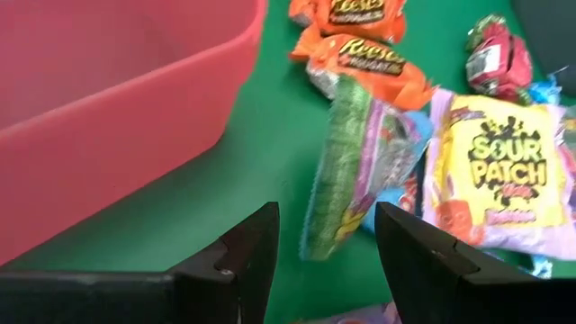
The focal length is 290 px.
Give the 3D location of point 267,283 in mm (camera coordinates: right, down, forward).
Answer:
(-7, 35, 87)

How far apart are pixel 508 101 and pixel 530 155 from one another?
0.118ft

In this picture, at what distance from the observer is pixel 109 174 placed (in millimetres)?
85

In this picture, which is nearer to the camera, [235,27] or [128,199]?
[235,27]

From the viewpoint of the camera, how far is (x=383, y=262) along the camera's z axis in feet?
0.31

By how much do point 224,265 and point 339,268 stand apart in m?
0.07

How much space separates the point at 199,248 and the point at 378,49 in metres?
0.12

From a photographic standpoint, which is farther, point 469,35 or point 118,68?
point 469,35

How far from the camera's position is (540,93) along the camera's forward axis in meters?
0.16

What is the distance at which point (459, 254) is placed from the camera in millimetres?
65

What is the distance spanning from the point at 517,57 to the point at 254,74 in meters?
0.14

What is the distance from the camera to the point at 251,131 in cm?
13.4

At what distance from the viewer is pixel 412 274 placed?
0.250 ft

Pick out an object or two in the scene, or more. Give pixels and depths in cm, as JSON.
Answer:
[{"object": "Sour Patch packet", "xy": [504, 171], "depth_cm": 13.4}]

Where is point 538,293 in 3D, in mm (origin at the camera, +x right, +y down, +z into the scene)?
(35, 18, 41)

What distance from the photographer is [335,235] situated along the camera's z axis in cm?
10.9

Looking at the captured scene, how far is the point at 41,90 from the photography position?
0.395 ft

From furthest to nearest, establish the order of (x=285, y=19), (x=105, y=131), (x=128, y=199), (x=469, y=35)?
(x=469, y=35) → (x=285, y=19) → (x=128, y=199) → (x=105, y=131)
